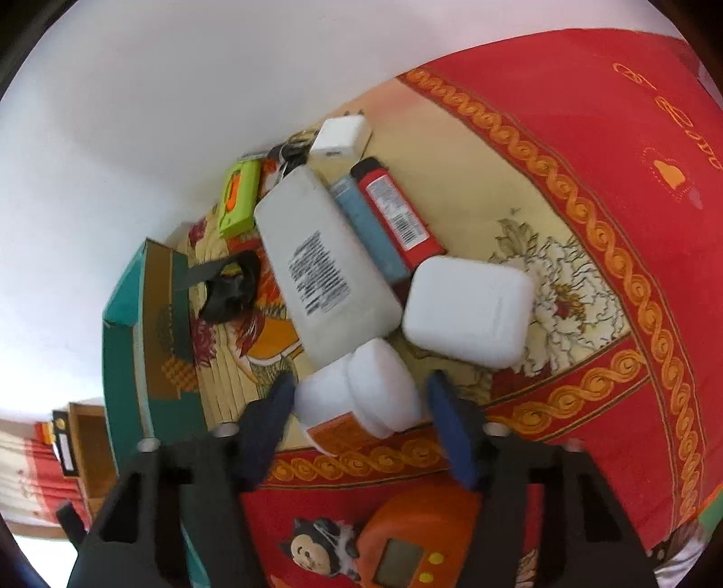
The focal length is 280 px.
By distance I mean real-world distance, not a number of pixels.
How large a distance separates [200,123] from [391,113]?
161 mm

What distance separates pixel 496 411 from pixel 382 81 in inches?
10.56

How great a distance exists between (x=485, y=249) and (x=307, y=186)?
12.0 centimetres

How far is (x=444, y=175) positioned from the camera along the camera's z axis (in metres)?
0.151

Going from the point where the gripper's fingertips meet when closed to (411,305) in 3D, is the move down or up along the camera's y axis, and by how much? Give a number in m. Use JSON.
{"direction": "up", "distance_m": 0.036}

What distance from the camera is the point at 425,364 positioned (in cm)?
13.7

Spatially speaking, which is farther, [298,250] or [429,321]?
[298,250]

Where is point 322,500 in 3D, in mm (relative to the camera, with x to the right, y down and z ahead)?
(-23, 125, 143)

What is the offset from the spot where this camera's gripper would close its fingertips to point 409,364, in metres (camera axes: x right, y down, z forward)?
(0.025, -0.005, 0.011)

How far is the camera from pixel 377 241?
0.157 meters

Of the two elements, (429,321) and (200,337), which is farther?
(200,337)

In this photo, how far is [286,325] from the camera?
0.180 metres

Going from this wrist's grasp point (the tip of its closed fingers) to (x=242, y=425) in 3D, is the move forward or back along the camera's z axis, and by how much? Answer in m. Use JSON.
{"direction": "back", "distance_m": 0.051}

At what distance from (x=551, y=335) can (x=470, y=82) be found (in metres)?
0.197

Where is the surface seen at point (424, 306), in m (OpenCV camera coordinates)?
(0.030, 0.001, 0.125)

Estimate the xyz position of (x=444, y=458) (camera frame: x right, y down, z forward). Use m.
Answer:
(0.044, 0.079, 0.121)

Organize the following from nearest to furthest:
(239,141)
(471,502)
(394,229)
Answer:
(471,502) → (394,229) → (239,141)

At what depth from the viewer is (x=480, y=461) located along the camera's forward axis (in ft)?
0.214

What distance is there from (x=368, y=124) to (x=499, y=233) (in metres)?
0.126

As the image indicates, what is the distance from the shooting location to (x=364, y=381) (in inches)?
4.16

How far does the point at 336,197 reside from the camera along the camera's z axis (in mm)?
177

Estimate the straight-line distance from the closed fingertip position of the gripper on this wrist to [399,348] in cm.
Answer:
2.9

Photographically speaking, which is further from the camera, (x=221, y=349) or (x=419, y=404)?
(x=221, y=349)

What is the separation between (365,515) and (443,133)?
0.250 meters

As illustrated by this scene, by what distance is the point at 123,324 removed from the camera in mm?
298

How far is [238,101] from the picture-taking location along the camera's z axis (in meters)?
0.169

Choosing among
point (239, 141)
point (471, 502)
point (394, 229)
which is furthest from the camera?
point (239, 141)
